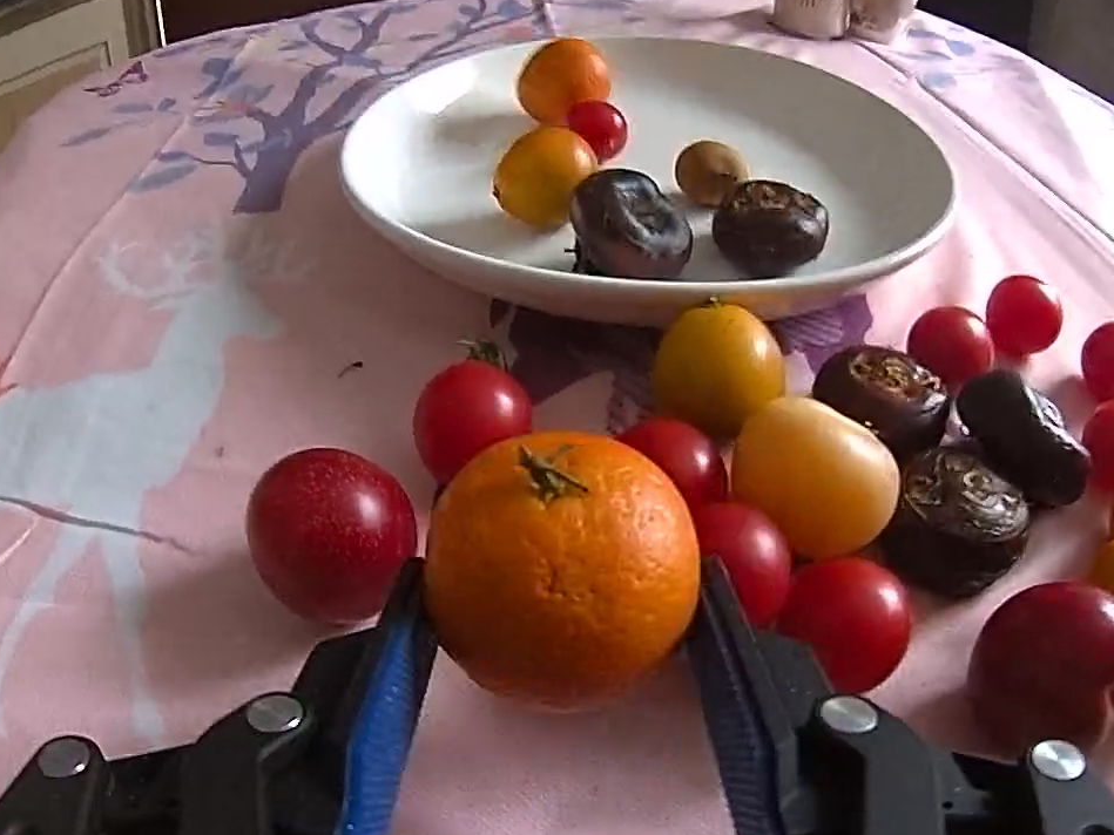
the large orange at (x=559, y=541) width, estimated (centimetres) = 4.1
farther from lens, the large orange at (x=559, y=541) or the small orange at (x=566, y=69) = small orange
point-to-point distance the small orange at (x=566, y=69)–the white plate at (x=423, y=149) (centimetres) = 7.8
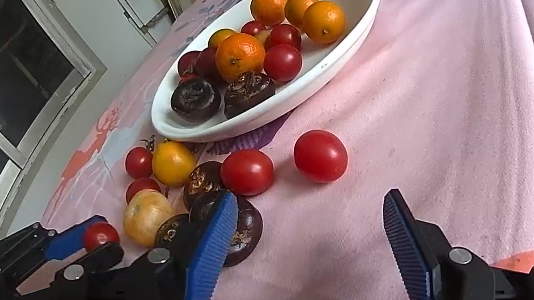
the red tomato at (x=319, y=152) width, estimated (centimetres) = 3.1
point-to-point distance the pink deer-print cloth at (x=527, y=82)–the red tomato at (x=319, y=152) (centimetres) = 12.9
